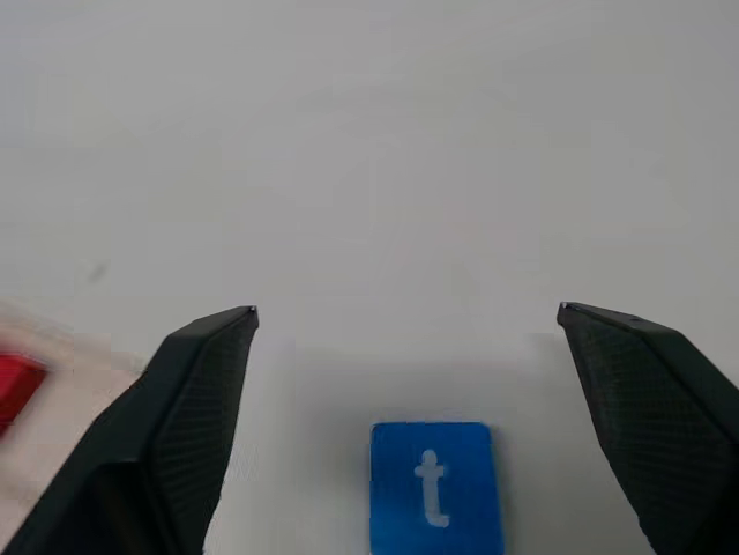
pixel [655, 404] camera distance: 7.0 cm
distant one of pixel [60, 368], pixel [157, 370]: pixel [60, 368]
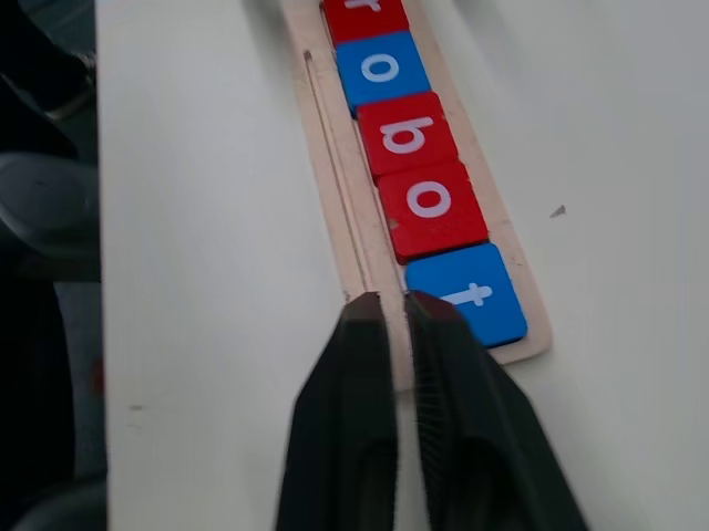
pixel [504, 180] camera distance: 14.5 cm
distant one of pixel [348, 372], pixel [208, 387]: pixel [208, 387]
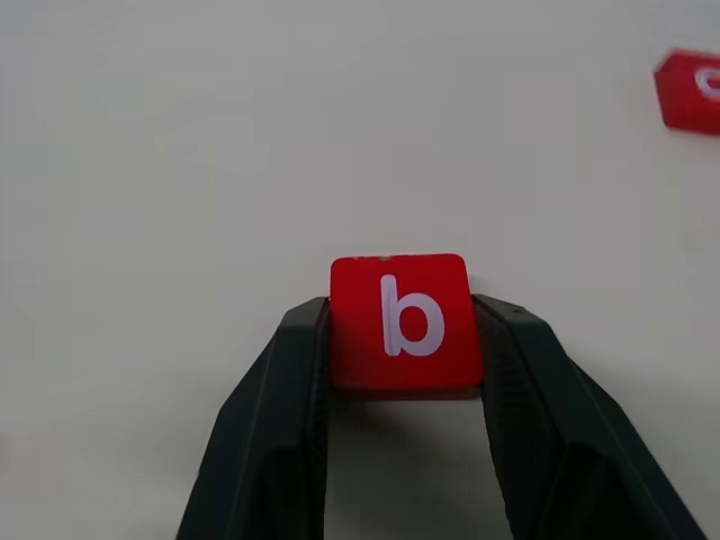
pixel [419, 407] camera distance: 10.1 cm
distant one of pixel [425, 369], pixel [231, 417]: pixel [425, 369]
